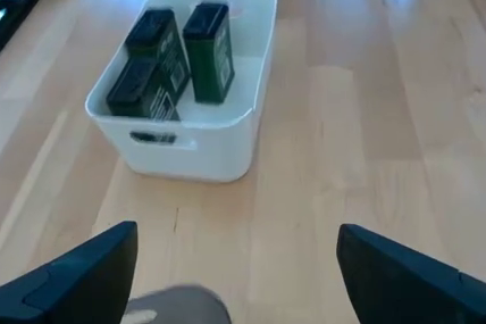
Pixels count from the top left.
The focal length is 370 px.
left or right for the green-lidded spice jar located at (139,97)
Left!

